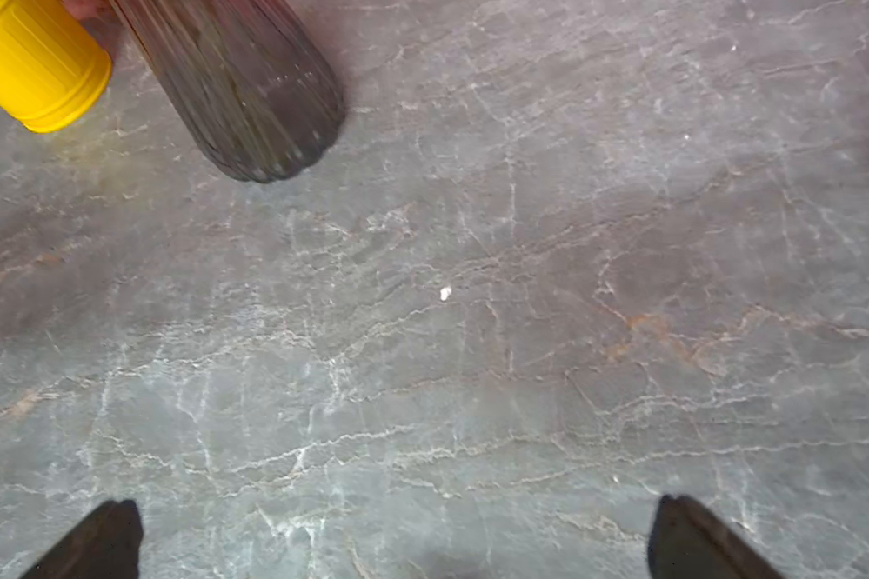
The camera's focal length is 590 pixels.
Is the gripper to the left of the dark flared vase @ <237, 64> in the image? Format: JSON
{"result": false}

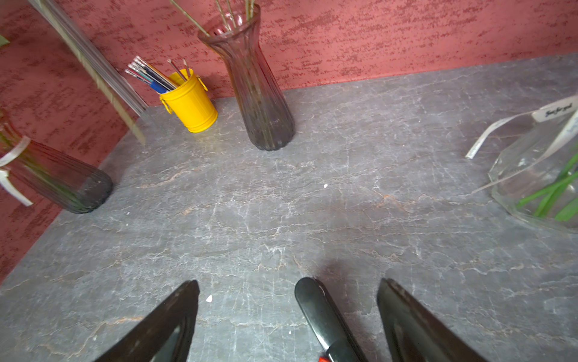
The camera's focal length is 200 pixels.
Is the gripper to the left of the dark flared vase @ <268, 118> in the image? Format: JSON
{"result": false}

